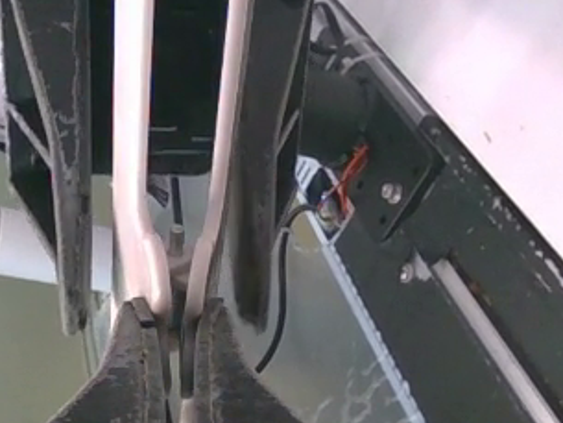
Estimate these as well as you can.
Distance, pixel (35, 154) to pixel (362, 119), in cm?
37.4 cm
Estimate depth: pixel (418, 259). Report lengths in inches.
19.7 in
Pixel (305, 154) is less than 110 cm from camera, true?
yep
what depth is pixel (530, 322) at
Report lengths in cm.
42.0 cm
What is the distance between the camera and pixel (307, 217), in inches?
24.5 in
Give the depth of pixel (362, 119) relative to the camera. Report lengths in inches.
22.2 in
